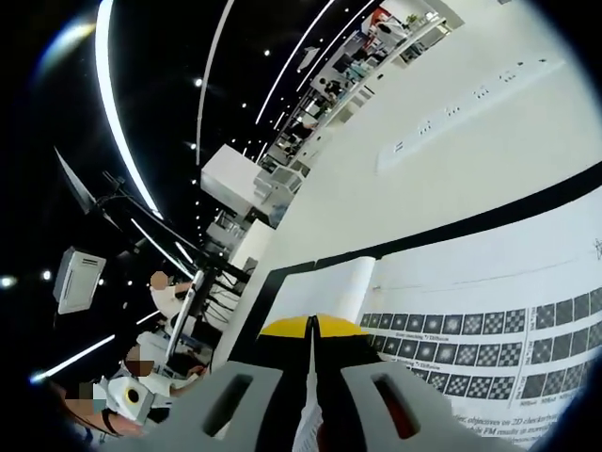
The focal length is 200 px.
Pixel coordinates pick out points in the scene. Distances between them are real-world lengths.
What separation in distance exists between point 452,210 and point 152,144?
3.674 meters

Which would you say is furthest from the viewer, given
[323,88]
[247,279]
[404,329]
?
[323,88]

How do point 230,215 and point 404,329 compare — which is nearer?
point 404,329

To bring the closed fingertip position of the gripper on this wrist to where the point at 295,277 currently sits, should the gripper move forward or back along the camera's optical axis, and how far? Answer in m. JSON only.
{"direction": "forward", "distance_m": 0.113}

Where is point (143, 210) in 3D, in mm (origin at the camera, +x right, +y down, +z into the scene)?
(-589, -71, 524)

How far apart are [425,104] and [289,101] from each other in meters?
5.770

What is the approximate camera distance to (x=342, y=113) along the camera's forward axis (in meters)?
2.433

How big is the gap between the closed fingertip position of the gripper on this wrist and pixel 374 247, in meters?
0.071

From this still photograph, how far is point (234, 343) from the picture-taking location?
30.5 cm

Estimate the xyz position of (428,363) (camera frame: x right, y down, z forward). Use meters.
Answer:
(0.045, 0.050, 0.052)

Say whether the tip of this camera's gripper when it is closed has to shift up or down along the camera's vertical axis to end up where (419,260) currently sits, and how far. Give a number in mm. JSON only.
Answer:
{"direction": "up", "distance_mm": 47}

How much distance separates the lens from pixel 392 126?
0.257 metres

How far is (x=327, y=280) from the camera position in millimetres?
158

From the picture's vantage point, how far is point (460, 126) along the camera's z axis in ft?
0.381

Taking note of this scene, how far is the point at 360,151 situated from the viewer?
0.326 m

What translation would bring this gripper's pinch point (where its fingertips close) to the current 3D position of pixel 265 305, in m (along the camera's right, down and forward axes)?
(-0.070, 0.053, 0.158)

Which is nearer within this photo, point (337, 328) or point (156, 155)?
point (337, 328)

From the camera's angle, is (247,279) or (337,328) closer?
(337,328)

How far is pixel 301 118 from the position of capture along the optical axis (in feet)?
15.554

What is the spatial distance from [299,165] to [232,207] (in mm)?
2377

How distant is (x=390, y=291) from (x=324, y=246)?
142mm

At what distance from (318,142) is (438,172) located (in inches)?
98.34

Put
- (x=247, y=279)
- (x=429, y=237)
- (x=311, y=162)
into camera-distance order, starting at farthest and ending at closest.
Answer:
1. (x=311, y=162)
2. (x=247, y=279)
3. (x=429, y=237)

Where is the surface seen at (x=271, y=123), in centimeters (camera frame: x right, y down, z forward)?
(-104.2, -297.4, 491.7)

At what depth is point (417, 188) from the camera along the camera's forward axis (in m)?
0.137

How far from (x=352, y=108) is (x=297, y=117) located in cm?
269.9

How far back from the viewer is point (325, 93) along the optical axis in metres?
4.486
